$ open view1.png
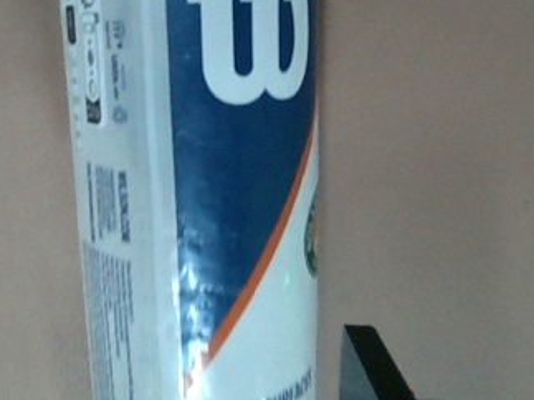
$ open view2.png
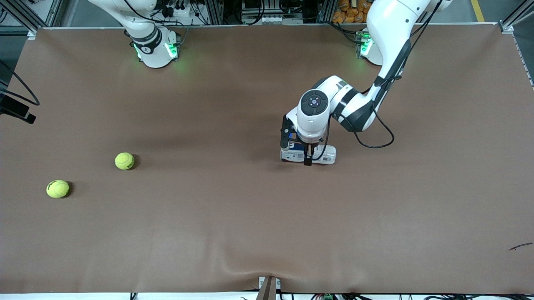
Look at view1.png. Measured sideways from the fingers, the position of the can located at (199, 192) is 12 millimeters to the right.
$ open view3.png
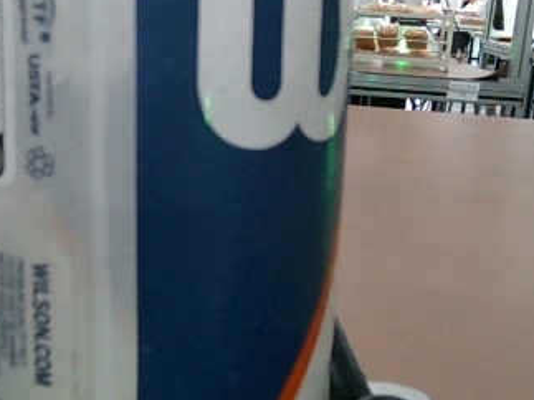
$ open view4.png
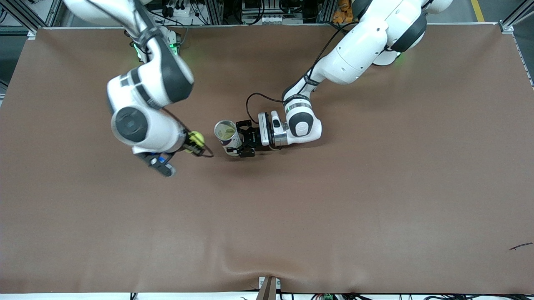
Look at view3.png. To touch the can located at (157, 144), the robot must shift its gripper 6 millimeters to the right, 65 millimeters up and 71 millimeters back.
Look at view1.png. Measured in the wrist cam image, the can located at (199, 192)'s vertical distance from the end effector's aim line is 43 millimeters up.
